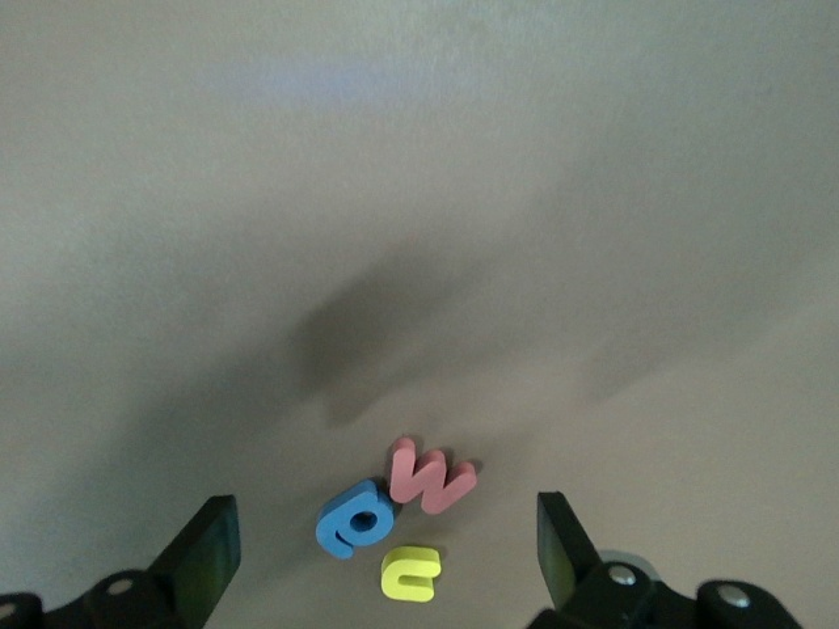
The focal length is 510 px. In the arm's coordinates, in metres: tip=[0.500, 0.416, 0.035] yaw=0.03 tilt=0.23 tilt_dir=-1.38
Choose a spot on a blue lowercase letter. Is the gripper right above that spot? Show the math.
Blue lowercase letter: pixel (355, 518)
Where the gripper would land: (390, 435)
Error right in the image ~ -0.015 m
Error up in the image ~ -0.039 m
Image right, in the arm's axes = (cos(yaw), sin(yaw)) = (cos(0.03), sin(0.03)) = (1.000, 0.030)
Image up, in the arm's axes = (-sin(yaw), cos(yaw)) = (-0.030, 1.000)
Move = error right * image right + error up * image up = -0.015 * (1.000, 0.030) + (-0.039) * (-0.030, 1.000) = (-0.014, -0.039) m
Goal = tip + move = (0.500, 0.416) + (-0.014, -0.039) = (0.486, 0.377) m
Distance to move = sqrt((-0.014)**2 + (-0.039)**2) = 0.041 m
Lined up (within 0.02 m)? 0.041 >= 0.02, so no
